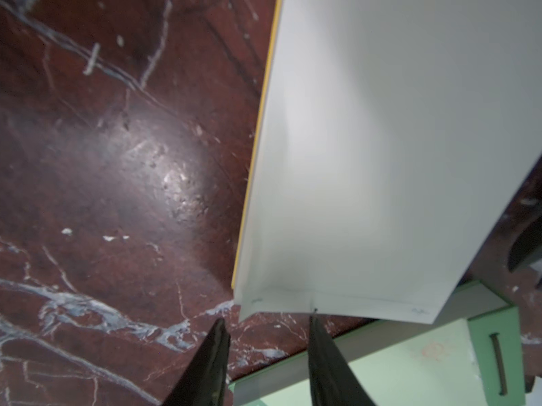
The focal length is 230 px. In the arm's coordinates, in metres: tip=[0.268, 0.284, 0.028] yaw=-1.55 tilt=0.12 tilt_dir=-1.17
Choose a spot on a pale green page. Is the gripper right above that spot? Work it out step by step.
Pale green page: pixel (424, 371)
Going straight down, the gripper lands at: (266, 317)
Gap right in the image ≈ 0.082 m
Gap up in the image ≈ -0.040 m
Image right, in the arm's axes = (cos(yaw), sin(yaw)) = (cos(-1.55), sin(-1.55)) = (0.021, -1.000)
Image up, in the arm's axes = (-sin(yaw), cos(yaw)) = (1.000, 0.021)
Move = gap right * image right + gap up * image up = 0.082 * (0.021, -1.000) + (-0.040) * (1.000, 0.021) = (-0.038, -0.083) m
Goal = tip + move = (0.268, 0.284) + (-0.038, -0.083) = (0.230, 0.201) m
Distance to move = sqrt((-0.038)^2 + (-0.083)^2) = 0.091 m
Lined up (within 0.02 m)? 0.091 >= 0.02, so no
